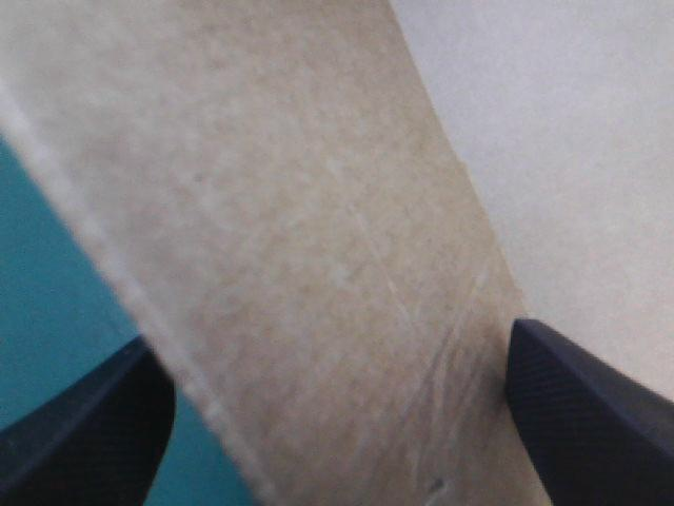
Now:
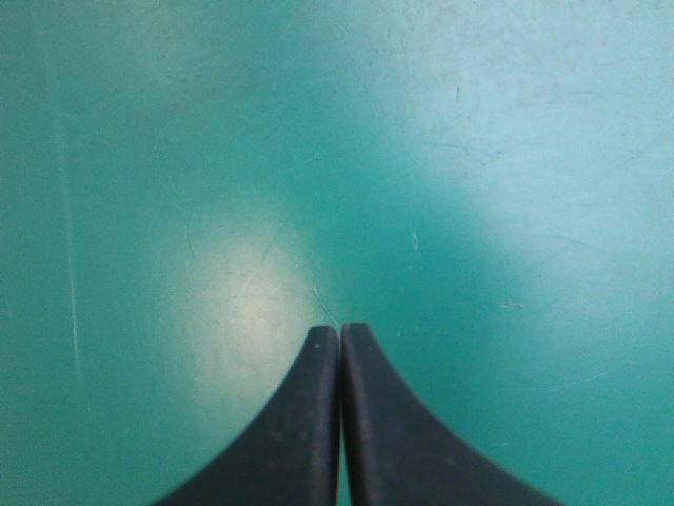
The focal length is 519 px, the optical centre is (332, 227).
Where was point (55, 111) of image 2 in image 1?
out of view
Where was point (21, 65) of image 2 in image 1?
out of view
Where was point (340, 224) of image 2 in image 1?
out of view
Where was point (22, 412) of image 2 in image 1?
out of view
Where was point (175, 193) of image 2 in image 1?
out of view
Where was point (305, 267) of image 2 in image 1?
out of view
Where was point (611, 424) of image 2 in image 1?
out of view
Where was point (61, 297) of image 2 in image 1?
out of view
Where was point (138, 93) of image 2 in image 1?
out of view
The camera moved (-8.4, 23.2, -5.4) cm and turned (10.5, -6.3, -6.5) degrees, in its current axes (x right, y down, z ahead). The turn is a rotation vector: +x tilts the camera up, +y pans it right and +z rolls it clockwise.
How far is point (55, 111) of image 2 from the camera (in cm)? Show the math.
Match in image 1: out of view, so can't triangulate
Depth by eye ≈ 28.5 cm
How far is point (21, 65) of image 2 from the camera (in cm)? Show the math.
Match in image 1: out of view, so can't triangulate
Depth by eye ≈ 28.9 cm
